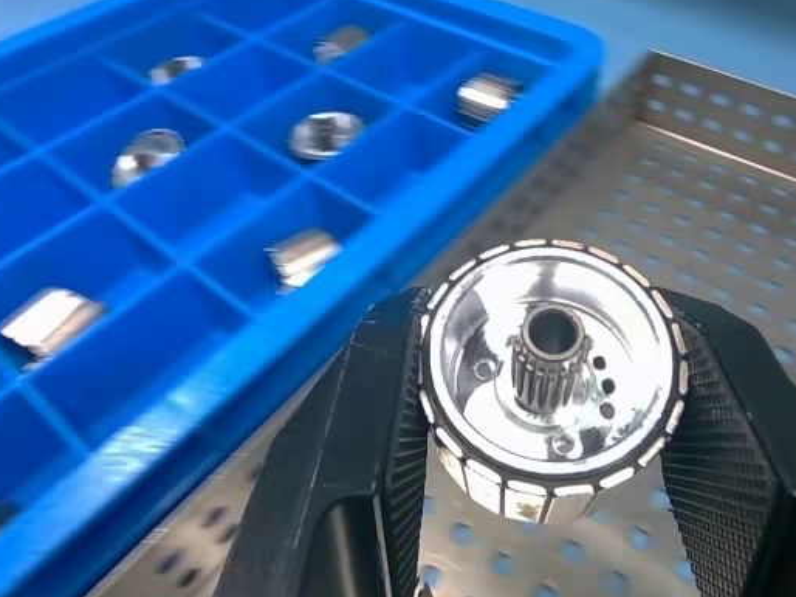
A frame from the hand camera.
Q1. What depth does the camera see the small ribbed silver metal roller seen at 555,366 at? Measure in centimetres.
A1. 7.5 cm

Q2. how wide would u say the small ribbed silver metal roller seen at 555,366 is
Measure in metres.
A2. 0.035 m

